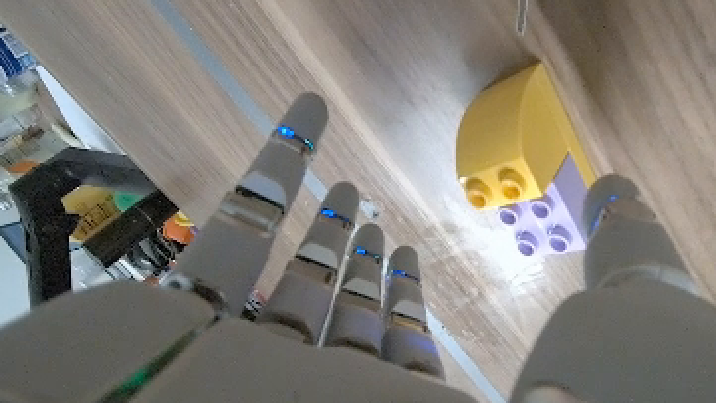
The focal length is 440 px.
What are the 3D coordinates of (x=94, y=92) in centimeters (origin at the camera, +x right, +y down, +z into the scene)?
(-23.1, -8.7, 46.0)

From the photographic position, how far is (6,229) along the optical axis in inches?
54.54

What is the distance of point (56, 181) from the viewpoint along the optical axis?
702 millimetres

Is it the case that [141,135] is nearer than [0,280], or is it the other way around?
[141,135]

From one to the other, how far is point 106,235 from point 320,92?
40.4cm

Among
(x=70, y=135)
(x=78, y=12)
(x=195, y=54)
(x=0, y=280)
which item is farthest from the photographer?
(x=0, y=280)

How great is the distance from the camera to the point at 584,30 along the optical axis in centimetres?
14.5

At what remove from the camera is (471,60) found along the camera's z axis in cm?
18.1

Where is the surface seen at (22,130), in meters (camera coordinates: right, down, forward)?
(-0.685, -0.128, 1.085)

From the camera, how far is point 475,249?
246 millimetres

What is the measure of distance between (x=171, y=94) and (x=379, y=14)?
222 millimetres

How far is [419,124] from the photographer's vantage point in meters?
0.219

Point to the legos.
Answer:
(528, 169)

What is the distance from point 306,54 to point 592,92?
0.147m

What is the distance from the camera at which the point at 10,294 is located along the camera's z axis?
1956 millimetres

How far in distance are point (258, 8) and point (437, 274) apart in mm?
173

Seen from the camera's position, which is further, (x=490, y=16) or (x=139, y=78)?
(x=139, y=78)

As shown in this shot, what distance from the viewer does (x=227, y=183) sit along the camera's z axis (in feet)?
1.320
